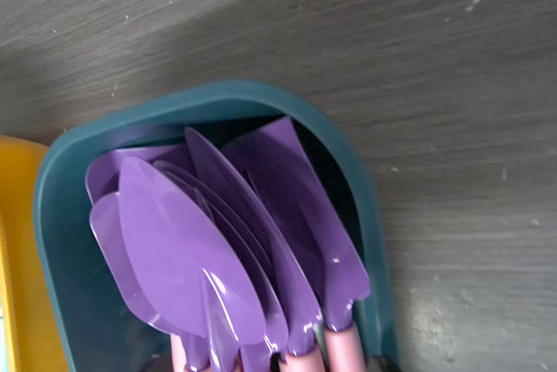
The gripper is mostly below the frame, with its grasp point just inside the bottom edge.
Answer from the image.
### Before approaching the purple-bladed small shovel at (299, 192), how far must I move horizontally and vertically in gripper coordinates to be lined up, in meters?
Right: 0.009 meters and up: 0.031 meters

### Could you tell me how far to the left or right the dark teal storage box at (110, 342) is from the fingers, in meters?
Left: 0.094 meters

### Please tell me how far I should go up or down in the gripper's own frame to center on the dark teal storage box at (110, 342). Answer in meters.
Down: 0.062 meters

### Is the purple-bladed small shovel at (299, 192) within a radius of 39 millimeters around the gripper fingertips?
Nope

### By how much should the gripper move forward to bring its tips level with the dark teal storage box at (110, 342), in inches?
Approx. 2.3 inches

